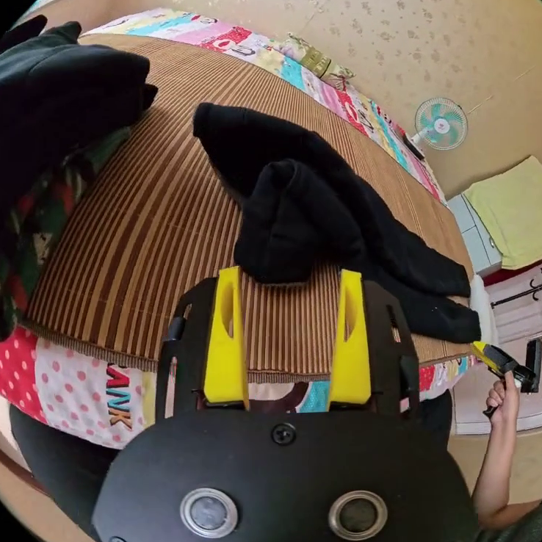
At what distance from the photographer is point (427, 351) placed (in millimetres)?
384

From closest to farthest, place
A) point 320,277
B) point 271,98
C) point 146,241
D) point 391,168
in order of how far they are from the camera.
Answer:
point 146,241 < point 320,277 < point 271,98 < point 391,168

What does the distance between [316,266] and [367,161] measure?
21.34 inches

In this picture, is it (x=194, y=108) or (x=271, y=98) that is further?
(x=271, y=98)

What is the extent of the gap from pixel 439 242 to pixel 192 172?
928 millimetres

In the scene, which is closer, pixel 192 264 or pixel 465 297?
pixel 192 264

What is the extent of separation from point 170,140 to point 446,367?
2.783 ft

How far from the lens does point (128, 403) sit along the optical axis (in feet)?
0.489

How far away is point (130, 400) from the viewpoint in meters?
0.151

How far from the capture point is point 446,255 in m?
0.680

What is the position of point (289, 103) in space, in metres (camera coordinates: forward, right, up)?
(0.521, 0.045, 0.520)

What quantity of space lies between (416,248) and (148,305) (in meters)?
0.601

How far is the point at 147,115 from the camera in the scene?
0.272 metres

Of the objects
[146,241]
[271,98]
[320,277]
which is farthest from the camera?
[271,98]

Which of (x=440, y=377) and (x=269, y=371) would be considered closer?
(x=269, y=371)

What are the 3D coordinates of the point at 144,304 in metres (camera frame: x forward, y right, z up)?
(0.194, -0.133, -0.034)

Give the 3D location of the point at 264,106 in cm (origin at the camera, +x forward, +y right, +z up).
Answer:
(44.3, -2.9, 42.7)

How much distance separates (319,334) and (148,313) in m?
0.214

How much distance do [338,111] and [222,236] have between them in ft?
2.871

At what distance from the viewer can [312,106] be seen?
600 mm

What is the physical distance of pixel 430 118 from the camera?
958 millimetres

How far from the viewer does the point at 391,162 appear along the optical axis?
756mm

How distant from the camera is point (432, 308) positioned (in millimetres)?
424
